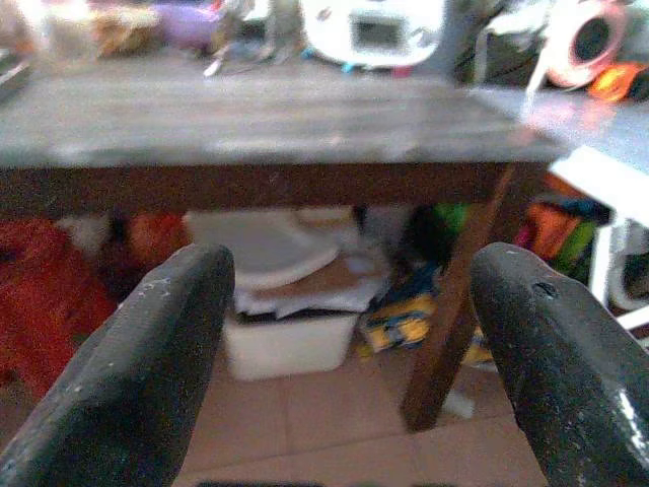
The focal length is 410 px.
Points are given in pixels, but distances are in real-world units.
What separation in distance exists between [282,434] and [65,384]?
0.910 meters

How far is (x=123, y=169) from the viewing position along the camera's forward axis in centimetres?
40.3

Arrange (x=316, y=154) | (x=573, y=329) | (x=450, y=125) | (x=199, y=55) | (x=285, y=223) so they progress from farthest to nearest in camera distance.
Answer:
1. (x=285, y=223)
2. (x=199, y=55)
3. (x=450, y=125)
4. (x=316, y=154)
5. (x=573, y=329)

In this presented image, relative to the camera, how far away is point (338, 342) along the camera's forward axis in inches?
37.56

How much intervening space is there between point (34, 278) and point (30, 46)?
324mm

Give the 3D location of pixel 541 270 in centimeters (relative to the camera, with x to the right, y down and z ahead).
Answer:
(4.1, 0.5, 7.9)

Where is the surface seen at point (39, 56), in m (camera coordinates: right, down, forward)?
(-0.402, -0.260, 0.577)

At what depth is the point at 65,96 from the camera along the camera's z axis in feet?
1.626

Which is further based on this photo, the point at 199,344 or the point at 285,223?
the point at 285,223

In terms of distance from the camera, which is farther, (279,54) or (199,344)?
(279,54)

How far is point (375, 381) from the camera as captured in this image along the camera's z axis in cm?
100.9

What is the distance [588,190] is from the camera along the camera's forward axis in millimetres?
512

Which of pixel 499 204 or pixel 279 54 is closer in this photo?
pixel 499 204

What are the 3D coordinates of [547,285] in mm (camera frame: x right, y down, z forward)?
(39, 8, 73)

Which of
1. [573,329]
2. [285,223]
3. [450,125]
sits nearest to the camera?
[573,329]

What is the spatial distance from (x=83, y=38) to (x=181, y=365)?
2.311 feet

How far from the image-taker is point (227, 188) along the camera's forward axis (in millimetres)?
454

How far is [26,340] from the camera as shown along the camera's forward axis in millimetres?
576

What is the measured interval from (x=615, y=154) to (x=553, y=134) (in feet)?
0.263

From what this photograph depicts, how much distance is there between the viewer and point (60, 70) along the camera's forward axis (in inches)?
22.84

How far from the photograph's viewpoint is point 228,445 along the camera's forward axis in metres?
0.849

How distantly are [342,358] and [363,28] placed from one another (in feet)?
2.359

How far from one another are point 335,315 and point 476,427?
1.370 ft
